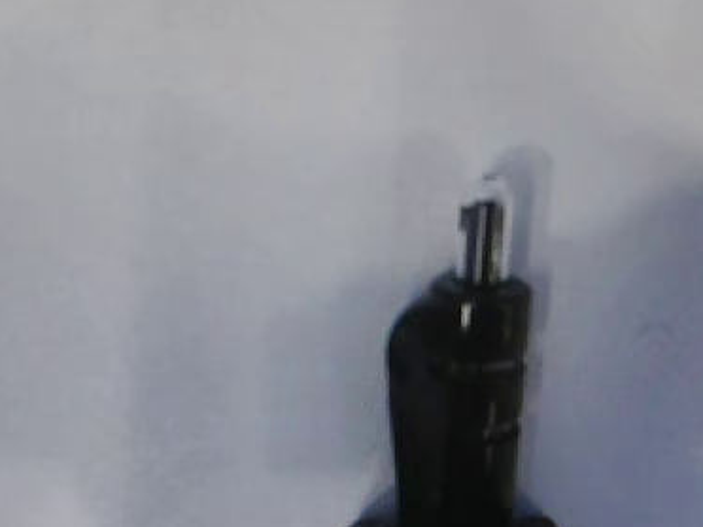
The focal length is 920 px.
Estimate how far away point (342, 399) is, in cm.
11.4
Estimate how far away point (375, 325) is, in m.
0.111
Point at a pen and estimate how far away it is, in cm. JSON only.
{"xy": [458, 344], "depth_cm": 10.0}
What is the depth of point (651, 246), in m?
0.106
